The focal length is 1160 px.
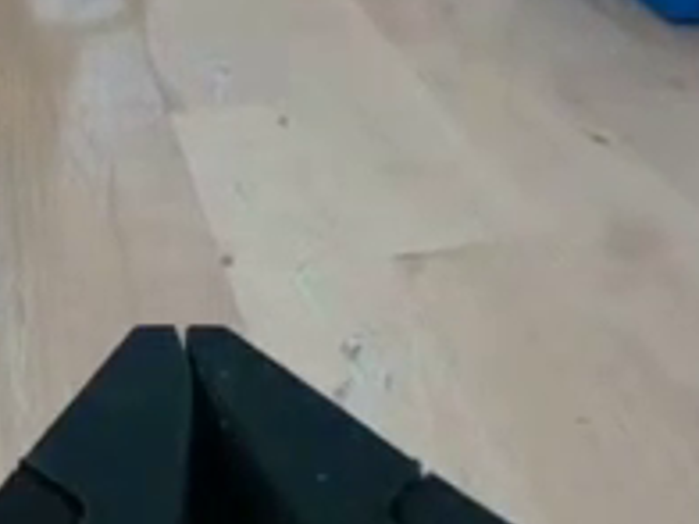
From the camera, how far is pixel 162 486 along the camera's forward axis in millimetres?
74

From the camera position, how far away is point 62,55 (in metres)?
0.44

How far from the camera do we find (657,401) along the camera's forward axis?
302 mm

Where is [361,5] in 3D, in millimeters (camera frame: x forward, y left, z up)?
(492, -4, 107)

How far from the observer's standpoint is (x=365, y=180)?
1.240ft

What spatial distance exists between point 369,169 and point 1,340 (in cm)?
13.7

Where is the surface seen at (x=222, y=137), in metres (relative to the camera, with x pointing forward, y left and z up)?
(0.395, 0.043, 0.042)

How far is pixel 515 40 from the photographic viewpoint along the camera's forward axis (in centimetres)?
46.5

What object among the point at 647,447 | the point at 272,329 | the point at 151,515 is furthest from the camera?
the point at 272,329

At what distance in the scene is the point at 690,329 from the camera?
0.33 meters

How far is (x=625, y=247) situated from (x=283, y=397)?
0.904 feet

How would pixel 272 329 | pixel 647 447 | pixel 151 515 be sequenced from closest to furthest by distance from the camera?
pixel 151 515, pixel 647 447, pixel 272 329

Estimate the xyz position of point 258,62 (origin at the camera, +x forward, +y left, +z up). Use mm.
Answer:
(444, 35, 76)

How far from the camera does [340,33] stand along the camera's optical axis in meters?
0.47

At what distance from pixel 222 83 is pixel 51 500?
14.53 inches

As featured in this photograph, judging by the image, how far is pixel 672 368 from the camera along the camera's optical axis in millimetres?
312

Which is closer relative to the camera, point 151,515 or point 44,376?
point 151,515

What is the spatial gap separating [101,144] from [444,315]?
13.5cm

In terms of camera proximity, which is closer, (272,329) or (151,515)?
(151,515)

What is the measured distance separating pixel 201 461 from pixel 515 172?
1.006ft

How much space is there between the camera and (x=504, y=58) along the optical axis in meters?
0.45

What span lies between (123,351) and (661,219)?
28.9cm

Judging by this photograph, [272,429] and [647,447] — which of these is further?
[647,447]
